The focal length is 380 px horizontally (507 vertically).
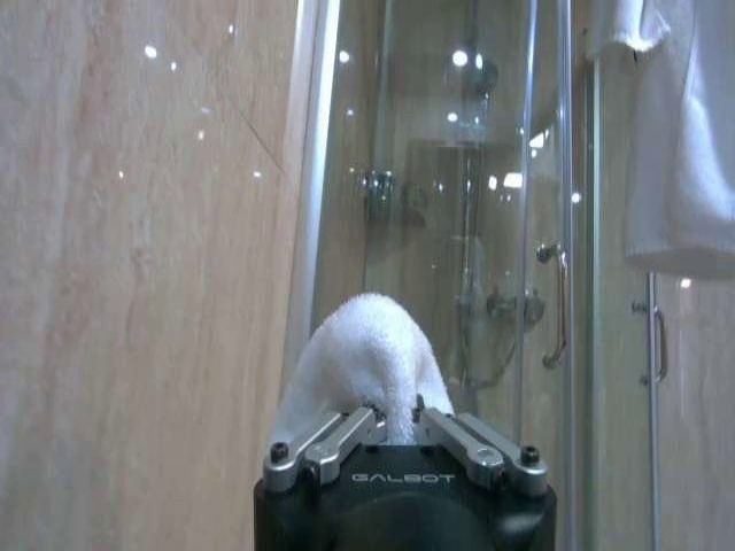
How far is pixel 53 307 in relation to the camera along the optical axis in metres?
0.228

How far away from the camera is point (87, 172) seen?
24.6 cm

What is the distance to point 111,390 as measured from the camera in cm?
27.4

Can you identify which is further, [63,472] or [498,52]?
[498,52]

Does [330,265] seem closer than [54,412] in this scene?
No

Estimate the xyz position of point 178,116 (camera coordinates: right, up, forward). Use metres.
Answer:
(-0.174, 0.109, 0.332)

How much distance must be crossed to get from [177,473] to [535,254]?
57.1 cm

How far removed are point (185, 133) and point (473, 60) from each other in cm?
57.1

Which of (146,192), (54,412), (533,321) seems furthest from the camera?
(533,321)

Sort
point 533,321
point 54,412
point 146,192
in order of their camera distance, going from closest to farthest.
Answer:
point 54,412 < point 146,192 < point 533,321

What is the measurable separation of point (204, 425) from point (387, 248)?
37.7cm

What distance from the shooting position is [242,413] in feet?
1.554

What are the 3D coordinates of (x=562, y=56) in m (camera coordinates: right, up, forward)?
(0.354, 0.312, 0.694)

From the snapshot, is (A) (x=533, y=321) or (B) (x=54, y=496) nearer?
(B) (x=54, y=496)

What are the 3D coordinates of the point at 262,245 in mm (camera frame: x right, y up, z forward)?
(-151, 35, 510)

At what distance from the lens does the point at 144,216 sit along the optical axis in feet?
0.972

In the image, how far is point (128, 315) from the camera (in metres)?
0.285

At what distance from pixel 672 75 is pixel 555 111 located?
228mm

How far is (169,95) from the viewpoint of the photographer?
1.049 ft

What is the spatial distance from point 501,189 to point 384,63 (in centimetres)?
29.1

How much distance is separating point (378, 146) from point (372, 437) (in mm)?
598

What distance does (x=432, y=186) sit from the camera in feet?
2.452

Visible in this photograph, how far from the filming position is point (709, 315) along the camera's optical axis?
47.44 inches
